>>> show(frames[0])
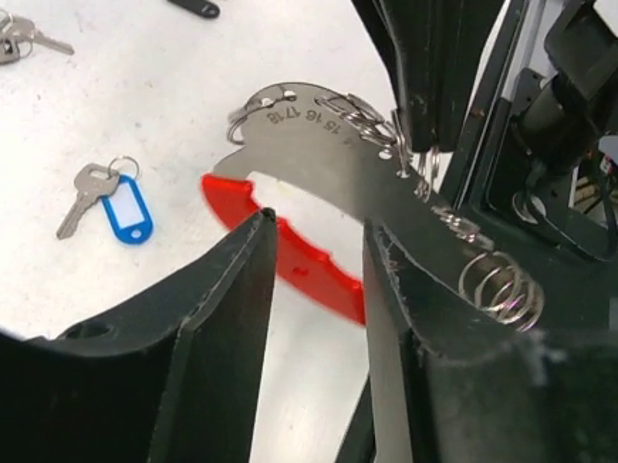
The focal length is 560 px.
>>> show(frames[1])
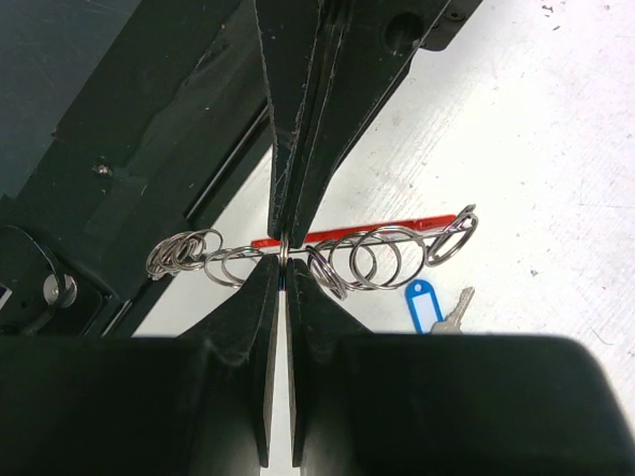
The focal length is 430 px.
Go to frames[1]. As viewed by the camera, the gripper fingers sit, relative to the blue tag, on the left.
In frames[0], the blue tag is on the left.
